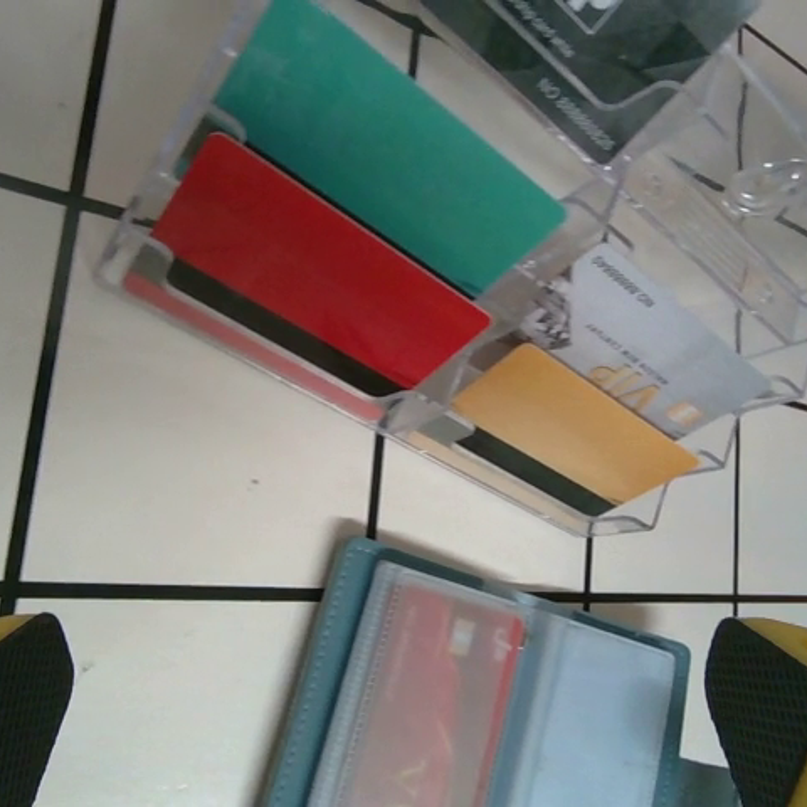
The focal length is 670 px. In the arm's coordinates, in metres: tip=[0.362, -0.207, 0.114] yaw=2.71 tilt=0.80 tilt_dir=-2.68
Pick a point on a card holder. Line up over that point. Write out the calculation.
Card holder: pixel (320, 683)
Going straight down, the gripper lands at: (180, 574)
Offset right in the picture ≈ 0.039 m
Offset up in the picture ≈ -0.033 m
Picture right, in the arm's axes = (cos(yaw), sin(yaw)) = (cos(2.71), sin(2.71)) = (-0.908, 0.418)
Picture up, in the arm's axes = (-sin(yaw), cos(yaw)) = (-0.418, -0.908)
Move = offset right × picture right + offset up × picture up = 0.039 × (-0.908, 0.418) + (-0.033) × (-0.418, -0.908) = (-0.022, 0.046) m
Goal = tip + move = (0.362, -0.207) + (-0.022, 0.046) = (0.340, -0.161) m
Distance to move = √((-0.022)² + 0.046²) = 0.051 m
Already lined up (within 0.02 m)? 0.051 ≥ 0.02, so no
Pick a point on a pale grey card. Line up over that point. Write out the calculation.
Pale grey card: pixel (651, 337)
Going straight down, the gripper lands at: (180, 574)
Offset right in the picture ≈ 0.118 m
Offset up in the picture ≈ 0.067 m
Picture right, in the arm's axes = (cos(yaw), sin(yaw)) = (cos(2.71), sin(2.71)) = (-0.908, 0.418)
Picture up, in the arm's axes = (-sin(yaw), cos(yaw)) = (-0.418, -0.908)
Move = offset right × picture right + offset up × picture up = 0.118 × (-0.908, 0.418) + 0.067 × (-0.418, -0.908) = (-0.135, -0.012) m
Goal = tip + move = (0.362, -0.207) + (-0.135, -0.012) = (0.227, -0.219) m
Distance to move = √((-0.135)² + (-0.012)²) = 0.136 m
Already lined up (within 0.02 m)? 0.136 ≥ 0.02, so no
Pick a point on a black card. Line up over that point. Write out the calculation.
Black card: pixel (584, 51)
Going straight down, the gripper lands at: (180, 574)
Offset right in the picture ≈ 0.067 m
Offset up in the picture ≈ 0.128 m
Picture right, in the arm's axes = (cos(yaw), sin(yaw)) = (cos(2.71), sin(2.71)) = (-0.908, 0.418)
Picture up, in the arm's axes = (-sin(yaw), cos(yaw)) = (-0.418, -0.908)
Move = offset right × picture right + offset up × picture up = 0.067 × (-0.908, 0.418) + 0.128 × (-0.418, -0.908) = (-0.114, -0.088) m
Goal = tip + move = (0.362, -0.207) + (-0.114, -0.088) = (0.248, -0.295) m
Distance to move = √((-0.114)² + (-0.088)²) = 0.144 m
Already lined up (within 0.02 m)? 0.144 ≥ 0.02, so no
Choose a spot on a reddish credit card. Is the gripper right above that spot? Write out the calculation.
Reddish credit card: pixel (426, 666)
Going straight down, the gripper lands at: (180, 574)
Offset right in the picture ≈ 0.071 m
Offset up in the picture ≈ -0.031 m
Picture right, in the arm's axes = (cos(yaw), sin(yaw)) = (cos(2.71), sin(2.71)) = (-0.908, 0.418)
Picture up, in the arm's axes = (-sin(yaw), cos(yaw)) = (-0.418, -0.908)
Move = offset right × picture right + offset up × picture up = 0.071 × (-0.908, 0.418) + (-0.031) × (-0.418, -0.908) = (-0.052, 0.058) m
Goal = tip + move = (0.362, -0.207) + (-0.052, 0.058) = (0.310, -0.149) m
Distance to move = √((-0.052)² + 0.058²) = 0.078 m
Lined up (within 0.02 m)? 0.078 ≥ 0.02, so no
